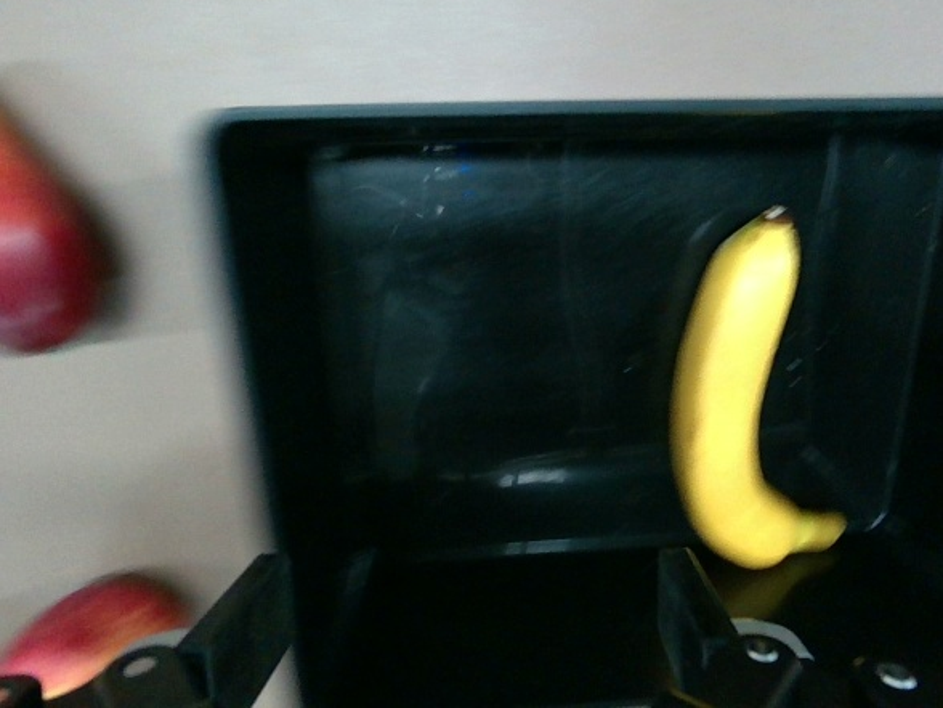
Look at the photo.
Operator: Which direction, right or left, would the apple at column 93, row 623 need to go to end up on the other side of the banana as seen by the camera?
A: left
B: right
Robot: B: right
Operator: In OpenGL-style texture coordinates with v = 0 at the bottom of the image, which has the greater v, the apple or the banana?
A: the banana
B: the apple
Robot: A: the banana
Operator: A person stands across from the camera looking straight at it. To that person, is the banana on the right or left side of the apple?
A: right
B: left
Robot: B: left
